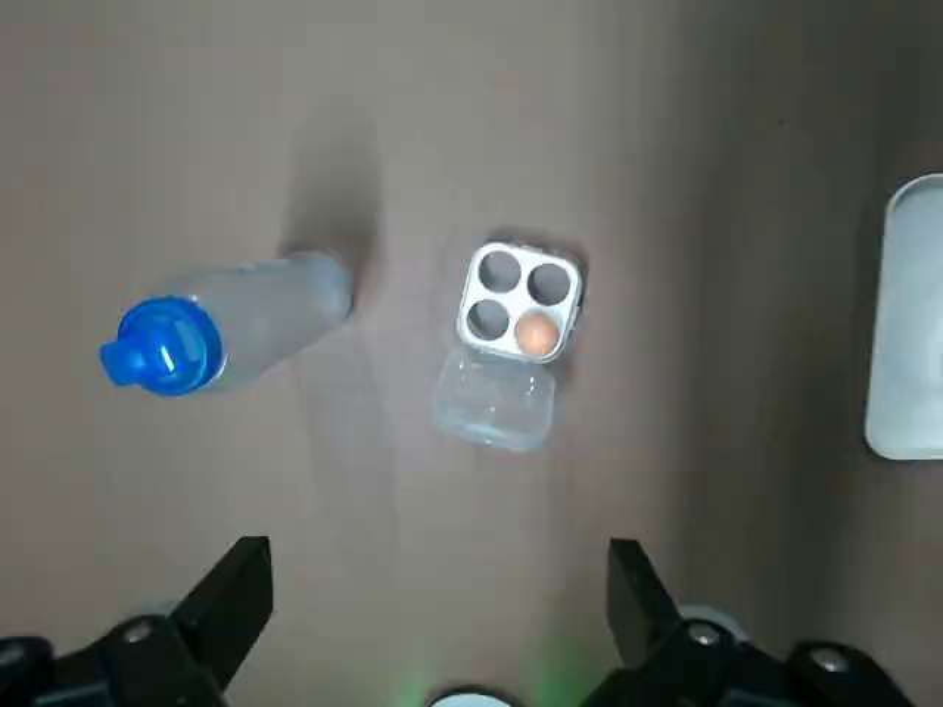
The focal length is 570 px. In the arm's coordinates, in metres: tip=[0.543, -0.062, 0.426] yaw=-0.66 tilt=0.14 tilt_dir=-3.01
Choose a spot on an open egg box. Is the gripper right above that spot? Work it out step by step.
Open egg box: pixel (516, 304)
Going straight down, the gripper lands at: (512, 322)
Offset right in the picture ≈ 0.003 m
Offset up in the picture ≈ 0.017 m
Picture right, in the arm's axes = (cos(yaw), sin(yaw)) = (cos(-0.66), sin(-0.66)) = (0.790, -0.613)
Picture up, in the arm's axes = (-sin(yaw), cos(yaw)) = (0.613, 0.790)
Move = offset right · picture right + offset up · picture up = 0.003 · (0.790, -0.613) + 0.017 · (0.613, 0.790) = (0.013, 0.012) m
Goal = tip + move = (0.543, -0.062) + (0.013, 0.012) = (0.556, -0.050) m
Distance to move = √(0.013² + 0.012²) = 0.018 m
Lined up (within 0.02 m)? 0.018 < 0.02, so yes
